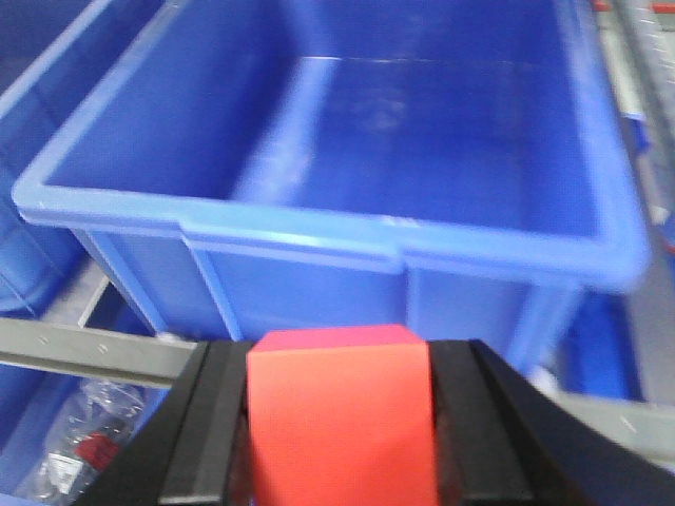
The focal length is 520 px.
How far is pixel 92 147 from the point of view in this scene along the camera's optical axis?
37.3cm

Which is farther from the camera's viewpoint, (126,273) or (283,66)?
(283,66)

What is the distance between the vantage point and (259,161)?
1.934 feet

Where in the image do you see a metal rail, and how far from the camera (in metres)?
[85, 349], 0.470 metres

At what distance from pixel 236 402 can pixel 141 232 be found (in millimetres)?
254

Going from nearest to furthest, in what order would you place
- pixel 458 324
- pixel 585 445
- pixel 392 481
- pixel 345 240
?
pixel 585 445 → pixel 392 481 → pixel 345 240 → pixel 458 324

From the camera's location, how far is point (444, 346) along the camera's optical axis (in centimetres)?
10.5

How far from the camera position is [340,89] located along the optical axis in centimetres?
66.2

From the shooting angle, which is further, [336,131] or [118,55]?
[336,131]

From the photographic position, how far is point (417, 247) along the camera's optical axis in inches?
10.74

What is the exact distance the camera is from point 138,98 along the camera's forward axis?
1.376 ft

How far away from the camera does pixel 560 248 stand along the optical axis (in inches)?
10.58

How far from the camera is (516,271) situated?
27.0cm

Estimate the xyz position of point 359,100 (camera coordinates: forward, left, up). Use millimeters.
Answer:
(640, -27, 165)

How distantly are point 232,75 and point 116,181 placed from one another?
0.23m

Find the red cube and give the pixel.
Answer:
[341, 421]

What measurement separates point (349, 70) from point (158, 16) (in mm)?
286

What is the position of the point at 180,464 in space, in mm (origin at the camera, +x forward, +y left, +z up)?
(77, 23, -34)

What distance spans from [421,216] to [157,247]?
0.868 ft
